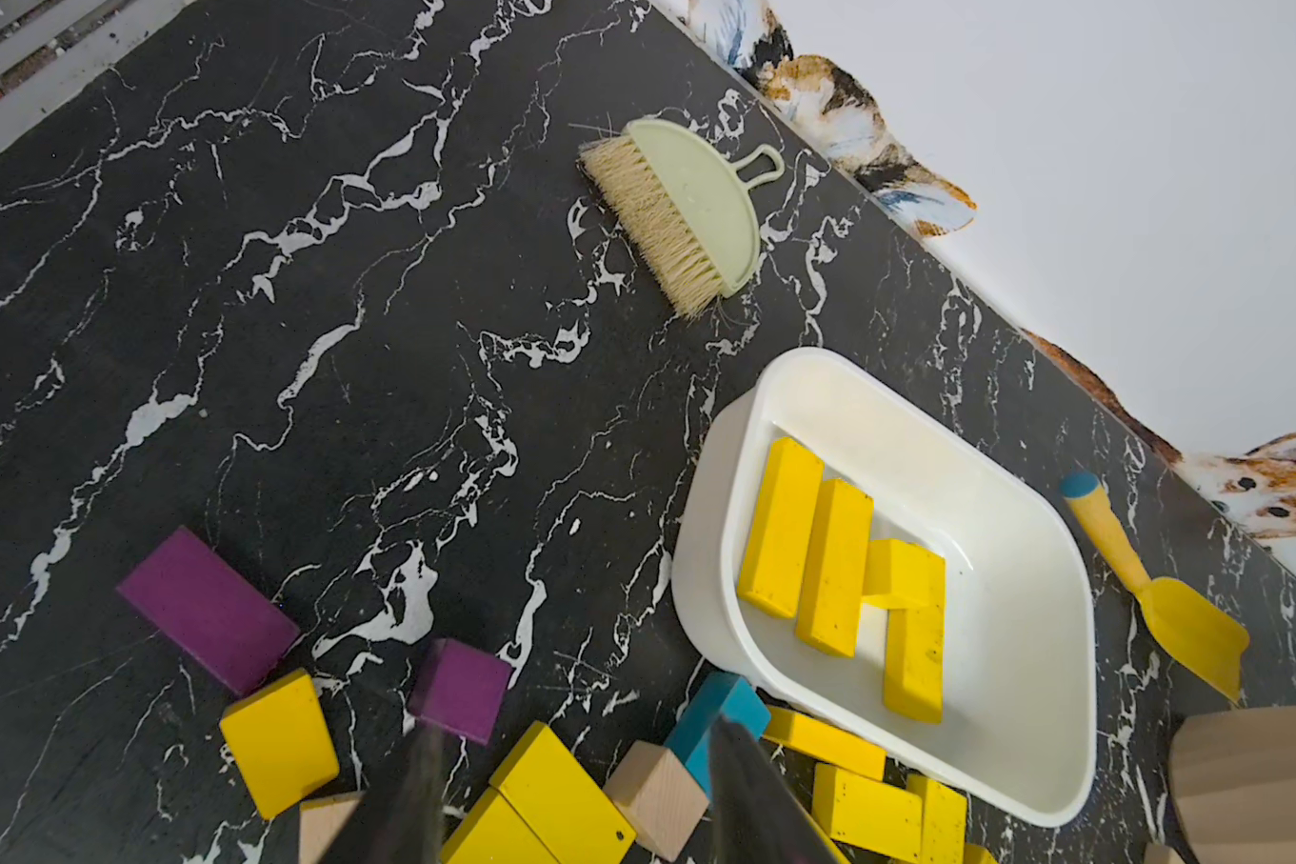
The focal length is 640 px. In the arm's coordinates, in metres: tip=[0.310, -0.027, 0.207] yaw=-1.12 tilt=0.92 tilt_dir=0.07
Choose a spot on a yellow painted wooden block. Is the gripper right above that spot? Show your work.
Yellow painted wooden block: pixel (495, 856)
Where the gripper would land: (370, 693)
Offset right in the picture ≈ 0.051 m
Offset up in the picture ≈ -0.056 m
Picture right, in the arm's axes = (cos(yaw), sin(yaw)) = (cos(-1.12), sin(-1.12)) = (0.436, -0.900)
Picture up, in the arm's axes = (-sin(yaw), cos(yaw)) = (0.900, 0.436)
Move = offset right * picture right + offset up * picture up = 0.051 * (0.436, -0.900) + (-0.056) * (0.900, 0.436) = (-0.028, -0.070) m
Goal = tip + move = (0.310, -0.027) + (-0.028, -0.070) = (0.282, -0.097) m
Distance to move = sqrt((-0.028)^2 + (-0.070)^2) = 0.075 m
Lined up (within 0.02 m)? 0.075 >= 0.02, so no
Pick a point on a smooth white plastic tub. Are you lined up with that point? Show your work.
Smooth white plastic tub: pixel (1009, 746)
Where the gripper would land: (370, 693)
Offset right in the picture ≈ 0.334 m
Offset up in the picture ≈ -0.031 m
Picture right, in the arm's axes = (cos(yaw), sin(yaw)) = (cos(-1.12), sin(-1.12)) = (0.436, -0.900)
Picture up, in the arm's axes = (-sin(yaw), cos(yaw)) = (0.900, 0.436)
Move = offset right * picture right + offset up * picture up = 0.334 * (0.436, -0.900) + (-0.031) * (0.900, 0.436) = (0.118, -0.314) m
Goal = tip + move = (0.310, -0.027) + (0.118, -0.314) = (0.428, -0.341) m
Distance to move = sqrt(0.118^2 + (-0.314)^2) = 0.335 m
Lined up (within 0.02 m)? 0.335 >= 0.02, so no
